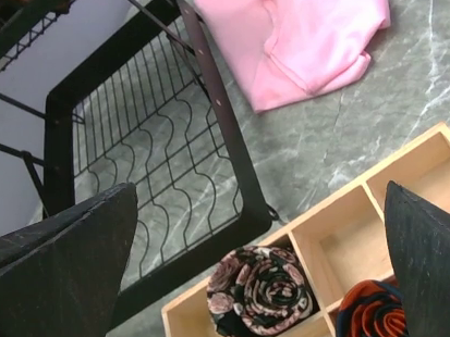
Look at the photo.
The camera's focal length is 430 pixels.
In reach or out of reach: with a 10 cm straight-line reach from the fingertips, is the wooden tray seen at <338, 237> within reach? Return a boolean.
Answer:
false
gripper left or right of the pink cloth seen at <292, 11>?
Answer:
left
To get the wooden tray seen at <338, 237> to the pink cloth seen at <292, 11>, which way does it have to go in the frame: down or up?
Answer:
up
